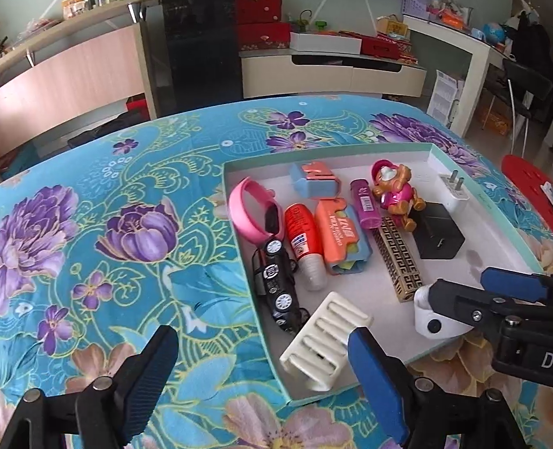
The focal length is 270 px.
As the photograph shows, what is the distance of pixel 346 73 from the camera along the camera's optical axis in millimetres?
1353

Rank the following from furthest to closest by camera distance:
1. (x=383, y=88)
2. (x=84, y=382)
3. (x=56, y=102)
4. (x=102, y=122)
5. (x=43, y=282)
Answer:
(x=383, y=88) > (x=102, y=122) > (x=56, y=102) > (x=43, y=282) > (x=84, y=382)

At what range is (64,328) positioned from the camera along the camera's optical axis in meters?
0.162

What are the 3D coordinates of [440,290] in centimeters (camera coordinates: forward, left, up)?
(12.8, -9.3, -3.4)

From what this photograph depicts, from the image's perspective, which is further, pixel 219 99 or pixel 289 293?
pixel 219 99

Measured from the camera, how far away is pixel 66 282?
19.5 centimetres

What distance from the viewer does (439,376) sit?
148 mm

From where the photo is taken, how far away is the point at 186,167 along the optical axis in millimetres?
314

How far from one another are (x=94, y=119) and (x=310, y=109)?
4.835 ft

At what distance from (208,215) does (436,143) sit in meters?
0.384

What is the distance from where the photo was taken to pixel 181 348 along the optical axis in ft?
0.541

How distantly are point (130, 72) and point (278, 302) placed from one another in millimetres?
1431

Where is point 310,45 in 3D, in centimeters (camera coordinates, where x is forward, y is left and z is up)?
(123.4, -19.4, 98.5)

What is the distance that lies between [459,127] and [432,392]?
1.951 meters

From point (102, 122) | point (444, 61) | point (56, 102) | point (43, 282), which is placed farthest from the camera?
point (444, 61)

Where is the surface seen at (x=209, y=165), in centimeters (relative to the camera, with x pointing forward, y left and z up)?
(31.6, 8.0, 7.2)

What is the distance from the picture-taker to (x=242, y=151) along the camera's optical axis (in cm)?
33.5

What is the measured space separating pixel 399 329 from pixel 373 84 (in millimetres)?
1695

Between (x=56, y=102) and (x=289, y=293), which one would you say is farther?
(x=56, y=102)

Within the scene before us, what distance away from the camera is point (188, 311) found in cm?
18.6

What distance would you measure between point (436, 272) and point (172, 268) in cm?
23.4

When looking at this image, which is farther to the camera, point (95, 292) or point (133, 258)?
point (133, 258)

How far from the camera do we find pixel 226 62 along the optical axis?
1093 millimetres
